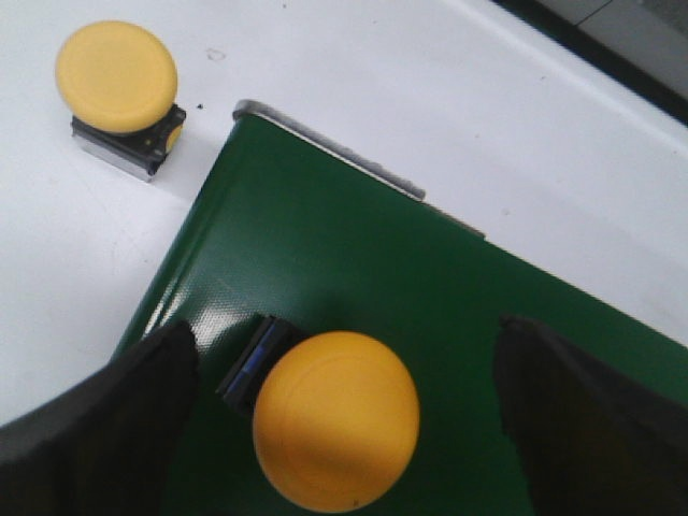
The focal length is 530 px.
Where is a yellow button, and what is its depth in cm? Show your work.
Position in the image: (115, 72)
Edge pixels: (116, 22), (116, 132)
Span in pixels = 132 - 22 = 110 px
Real span: about 3.8 cm
Depth = focal length * real span / span in pixels = 530 * 3.8 / 110 = 18.3 cm
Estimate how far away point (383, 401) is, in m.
0.140
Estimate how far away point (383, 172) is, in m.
0.214
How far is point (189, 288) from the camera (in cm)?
18.8
